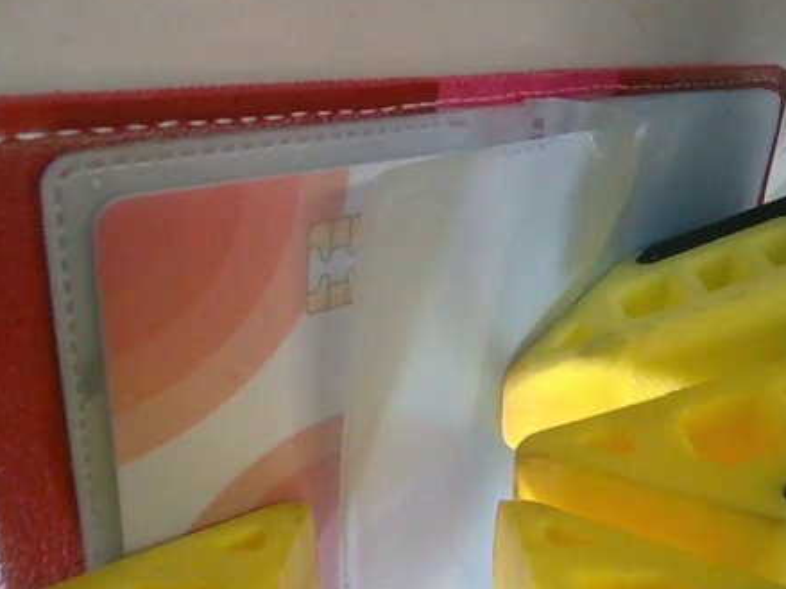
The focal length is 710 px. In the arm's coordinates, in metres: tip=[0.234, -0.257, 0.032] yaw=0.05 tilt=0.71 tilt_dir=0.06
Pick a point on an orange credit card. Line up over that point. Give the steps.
Orange credit card: pixel (205, 303)
Where the gripper would land: (357, 495)
Error right in the image: about -0.018 m
Error up in the image: about 0.038 m
Image right, in the arm's axes = (cos(yaw), sin(yaw)) = (cos(0.05), sin(0.05)) = (0.999, 0.050)
Image up, in the arm's axes = (-sin(yaw), cos(yaw)) = (-0.050, 0.999)
Move = error right * image right + error up * image up = -0.018 * (0.999, 0.050) + 0.038 * (-0.050, 0.999) = (-0.020, 0.037) m
New position = tip + move = (0.234, -0.257) + (-0.020, 0.037) = (0.214, -0.220) m
Length of the move = sqrt((-0.020)^2 + 0.037^2) = 0.042 m
Lined up before the move (within 0.02 m)? 0.042 >= 0.02, so no
